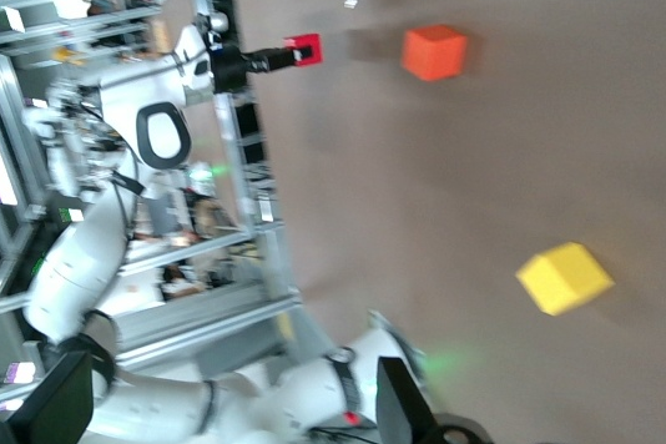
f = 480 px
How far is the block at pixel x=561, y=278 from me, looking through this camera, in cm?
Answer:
47.6 cm
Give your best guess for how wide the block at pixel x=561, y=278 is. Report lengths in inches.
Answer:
2.8 in
